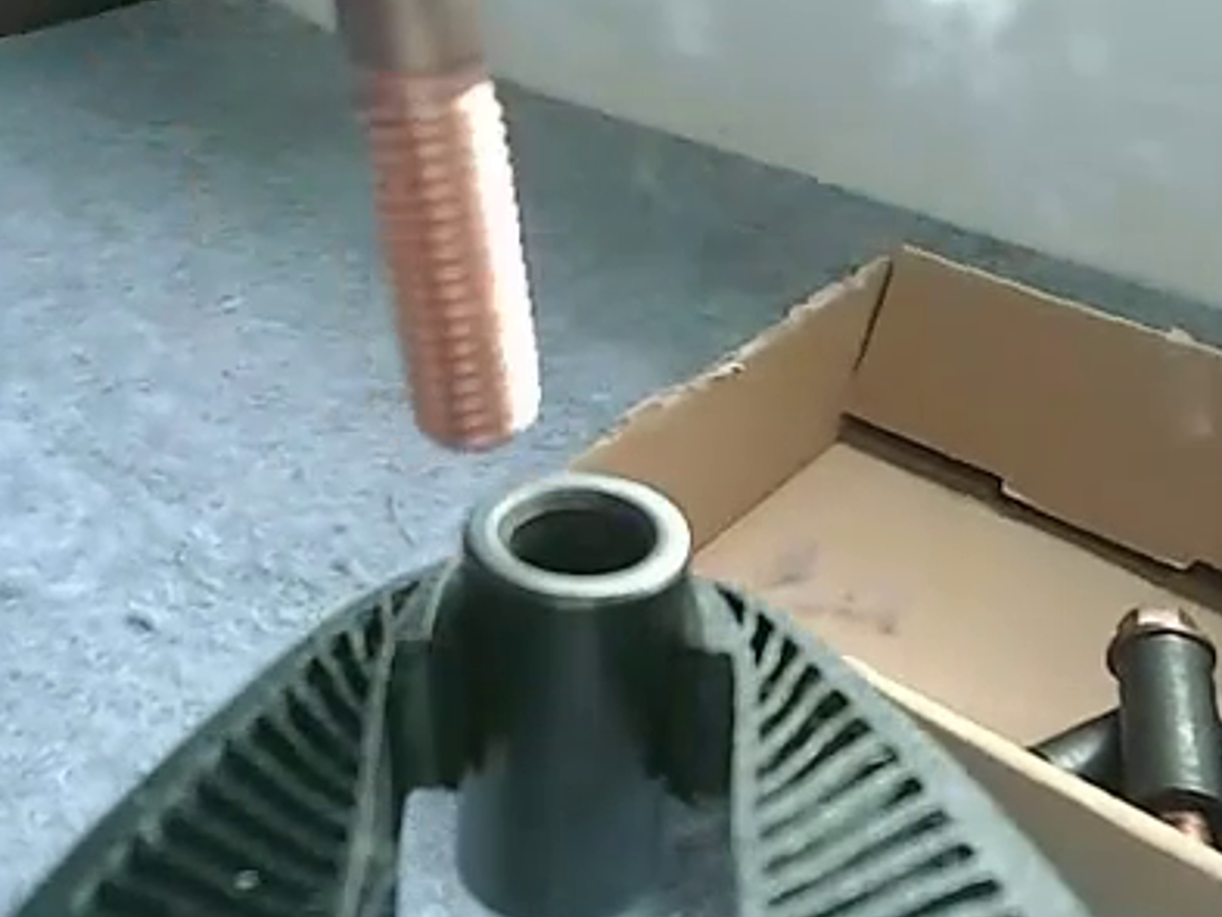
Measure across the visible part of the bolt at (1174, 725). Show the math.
Physical size ≈ 1.8 cm
Opposite edges: (1120, 733), (1219, 720)
Size in the image = sqrt((1219 - 1120)^2 + (733 - 720)^2) = 100 px
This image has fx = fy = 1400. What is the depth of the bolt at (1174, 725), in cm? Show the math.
Depth = focal length * physical size / size in the image = 1400 * 1.8 / 100 = 25.2 cm
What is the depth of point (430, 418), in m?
0.108
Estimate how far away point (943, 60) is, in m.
0.508
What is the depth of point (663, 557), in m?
0.113
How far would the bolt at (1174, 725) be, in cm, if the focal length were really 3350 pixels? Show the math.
Depth = focal length * physical size / size in the image = 3350 * 1.8 / 100 = 60.3 cm
